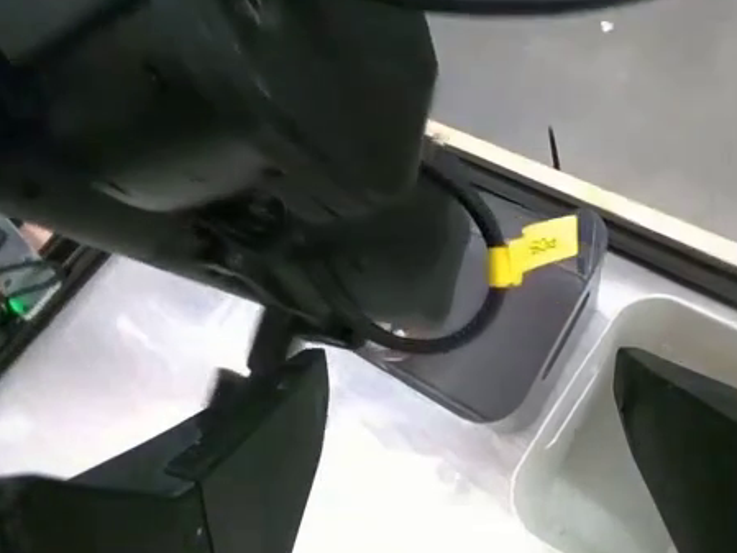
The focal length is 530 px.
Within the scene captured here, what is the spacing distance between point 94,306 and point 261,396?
1.789 feet

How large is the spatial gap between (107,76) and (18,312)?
556 mm

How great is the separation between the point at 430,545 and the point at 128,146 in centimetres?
31.1

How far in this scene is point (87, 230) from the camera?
0.531ft

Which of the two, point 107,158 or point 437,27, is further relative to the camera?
point 437,27

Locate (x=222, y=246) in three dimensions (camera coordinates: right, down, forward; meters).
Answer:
(-0.046, -0.009, 0.176)

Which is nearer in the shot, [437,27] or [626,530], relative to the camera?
[626,530]

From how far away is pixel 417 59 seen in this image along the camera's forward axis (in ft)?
0.414

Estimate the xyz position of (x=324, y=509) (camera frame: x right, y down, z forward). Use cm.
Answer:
(-3.0, 16.2, 37.5)

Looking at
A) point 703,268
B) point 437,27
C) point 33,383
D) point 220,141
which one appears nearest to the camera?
point 220,141

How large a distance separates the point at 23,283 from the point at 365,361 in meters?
0.389

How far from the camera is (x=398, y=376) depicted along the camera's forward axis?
1.297 feet

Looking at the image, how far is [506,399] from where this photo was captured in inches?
13.95

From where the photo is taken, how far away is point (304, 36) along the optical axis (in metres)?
0.104

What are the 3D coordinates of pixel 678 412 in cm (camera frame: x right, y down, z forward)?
(4.8, 2.1, 7.8)

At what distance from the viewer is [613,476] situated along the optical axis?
0.307 metres

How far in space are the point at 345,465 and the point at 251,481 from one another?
12.91 inches

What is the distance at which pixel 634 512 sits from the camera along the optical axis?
295 mm

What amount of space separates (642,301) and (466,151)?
230mm

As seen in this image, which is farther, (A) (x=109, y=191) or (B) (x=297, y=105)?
(A) (x=109, y=191)

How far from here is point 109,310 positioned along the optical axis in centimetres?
55.3

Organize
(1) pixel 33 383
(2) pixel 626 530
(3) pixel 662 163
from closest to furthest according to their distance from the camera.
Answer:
(2) pixel 626 530
(1) pixel 33 383
(3) pixel 662 163

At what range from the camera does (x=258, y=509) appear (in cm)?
7.5
